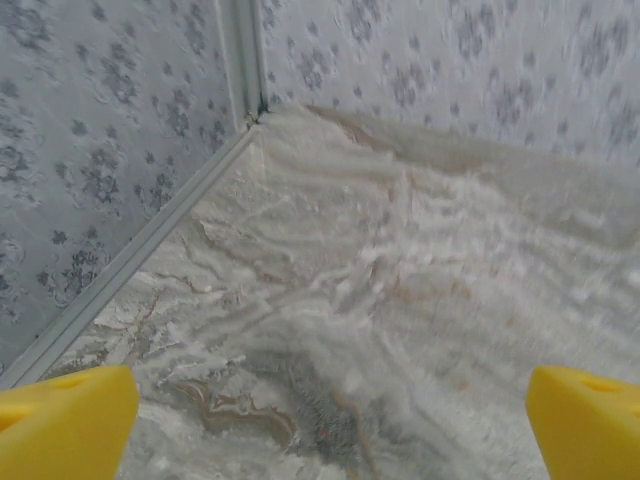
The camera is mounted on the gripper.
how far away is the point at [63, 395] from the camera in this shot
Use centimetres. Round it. 7 centimetres
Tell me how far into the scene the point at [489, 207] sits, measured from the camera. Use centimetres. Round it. 36 centimetres
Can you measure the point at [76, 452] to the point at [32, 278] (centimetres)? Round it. 28 centimetres
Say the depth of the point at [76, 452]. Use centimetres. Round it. 7 centimetres
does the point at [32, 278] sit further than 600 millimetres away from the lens no
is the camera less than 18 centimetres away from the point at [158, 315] no
